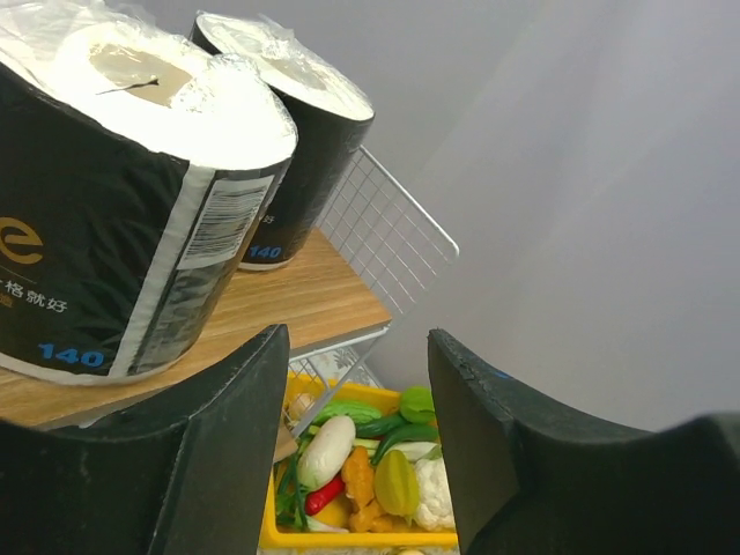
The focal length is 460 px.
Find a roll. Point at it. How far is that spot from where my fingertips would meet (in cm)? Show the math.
Where the fingertips would meet: at (356, 336), depth ≈ 14.9 cm
Roll: at (147, 147), depth ≈ 11.7 cm
Forward = object depth − fingertip depth = 11.7 − 14.9 = -3.2 cm
Right of the fingertips ≈ -5.4 cm
Down from the fingertips ≈ -5.3 cm
Total distance = √(forward² + right² + down²) = √((-3.2)² + (-5.4)² + (-5.3)²) = 8.2 cm
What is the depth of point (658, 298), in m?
0.615
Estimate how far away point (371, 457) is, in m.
0.705
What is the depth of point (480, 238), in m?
0.760
